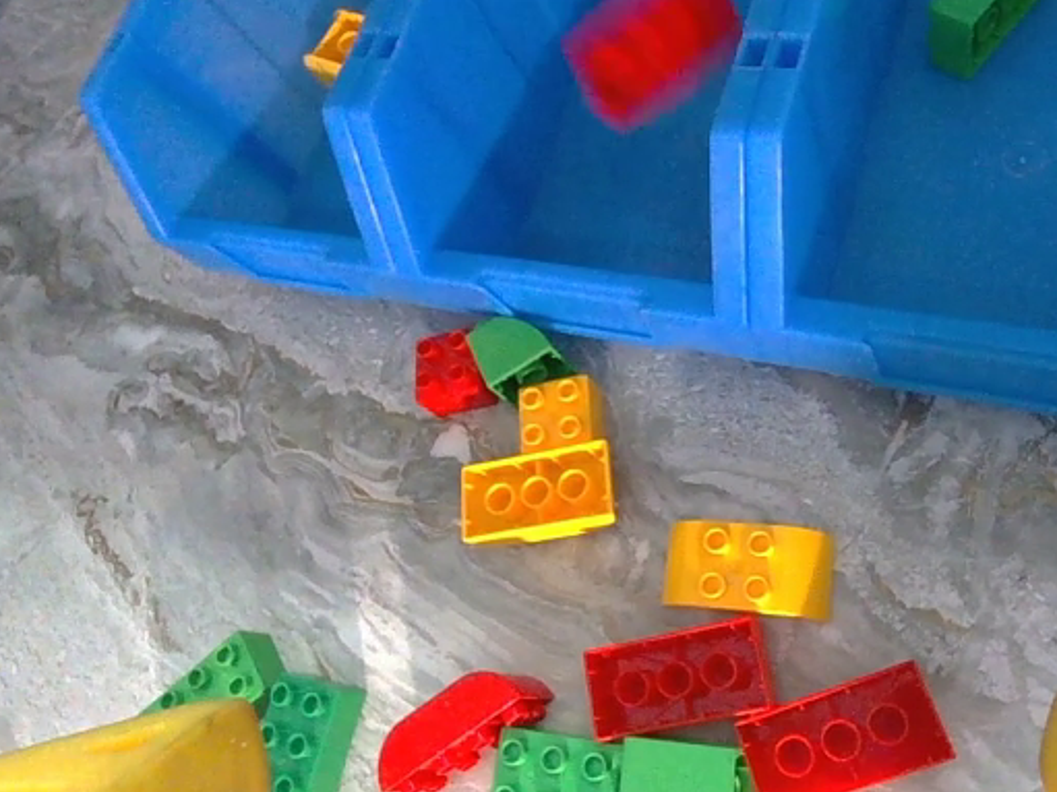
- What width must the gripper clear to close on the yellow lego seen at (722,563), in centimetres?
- Approximately 3.1 cm
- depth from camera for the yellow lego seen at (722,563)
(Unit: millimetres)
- Approximately 293 mm
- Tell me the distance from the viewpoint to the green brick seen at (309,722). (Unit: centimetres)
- Approximately 32.3 cm
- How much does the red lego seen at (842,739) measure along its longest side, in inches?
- Approximately 2.4 in
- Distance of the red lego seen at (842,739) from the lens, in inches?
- Approximately 10.3 in
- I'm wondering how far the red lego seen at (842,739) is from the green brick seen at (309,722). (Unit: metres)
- Approximately 0.209 m
